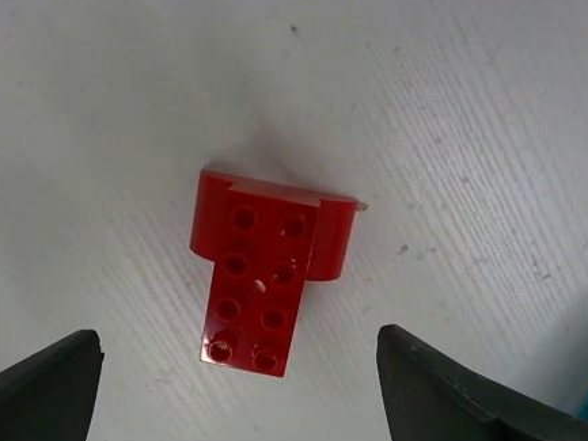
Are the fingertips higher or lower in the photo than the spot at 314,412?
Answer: Higher
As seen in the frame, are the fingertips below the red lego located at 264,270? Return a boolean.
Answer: True
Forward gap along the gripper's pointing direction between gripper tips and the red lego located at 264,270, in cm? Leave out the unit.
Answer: 3.3
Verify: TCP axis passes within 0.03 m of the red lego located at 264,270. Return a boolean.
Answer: True
